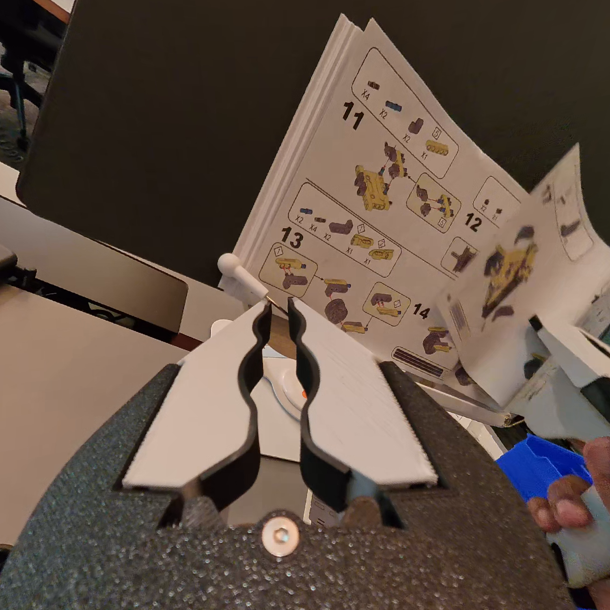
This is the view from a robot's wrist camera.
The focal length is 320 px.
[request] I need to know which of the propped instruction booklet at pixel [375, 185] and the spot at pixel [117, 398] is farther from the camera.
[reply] The spot at pixel [117, 398].
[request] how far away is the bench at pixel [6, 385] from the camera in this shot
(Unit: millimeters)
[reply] 182 millimeters.
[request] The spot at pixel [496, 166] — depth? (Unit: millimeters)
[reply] 188 millimeters.
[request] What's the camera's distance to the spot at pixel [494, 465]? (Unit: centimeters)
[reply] 6.8 centimeters.
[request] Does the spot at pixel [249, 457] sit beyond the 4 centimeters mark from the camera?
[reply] Yep.
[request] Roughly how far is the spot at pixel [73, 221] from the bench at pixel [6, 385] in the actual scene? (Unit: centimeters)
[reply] 14.7 centimeters.
